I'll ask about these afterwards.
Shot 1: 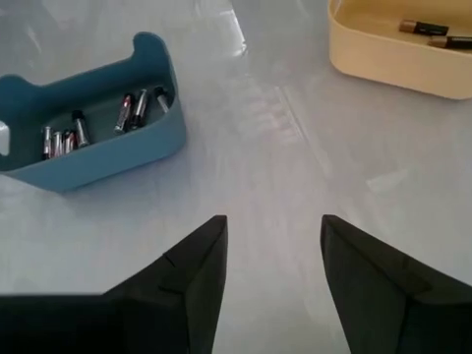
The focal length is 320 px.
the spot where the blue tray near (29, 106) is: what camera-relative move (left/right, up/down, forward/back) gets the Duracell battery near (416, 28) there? Left by 36.8cm; down by 8.2cm; back by 2.0cm.
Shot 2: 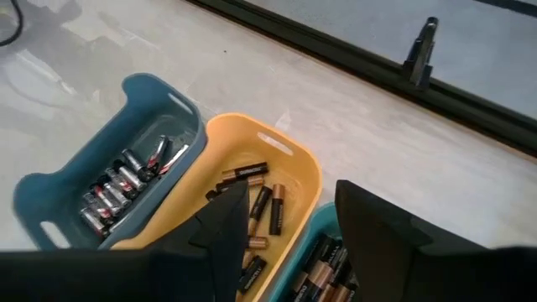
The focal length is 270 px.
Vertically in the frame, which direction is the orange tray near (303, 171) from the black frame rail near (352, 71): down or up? Down.
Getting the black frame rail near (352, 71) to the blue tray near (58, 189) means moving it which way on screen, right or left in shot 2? Left.
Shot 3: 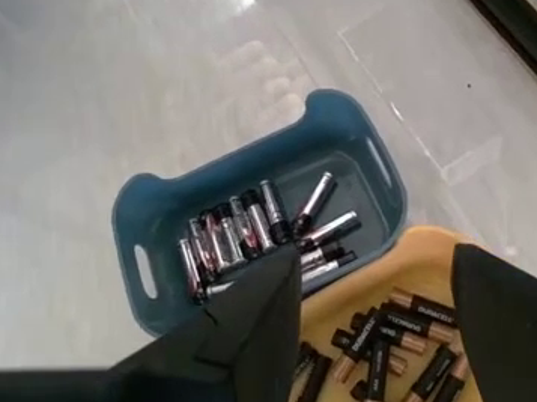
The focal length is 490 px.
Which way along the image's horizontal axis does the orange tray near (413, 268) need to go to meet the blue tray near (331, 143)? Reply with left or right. Left.
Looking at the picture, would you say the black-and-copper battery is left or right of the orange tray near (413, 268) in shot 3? Left.
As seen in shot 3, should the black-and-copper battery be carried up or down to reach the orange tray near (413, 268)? Down.
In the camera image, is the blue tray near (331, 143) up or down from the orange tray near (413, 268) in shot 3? Up.
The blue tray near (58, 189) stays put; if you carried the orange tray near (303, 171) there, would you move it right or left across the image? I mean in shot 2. Left.
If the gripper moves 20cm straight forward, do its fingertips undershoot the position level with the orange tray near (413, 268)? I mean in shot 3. No.
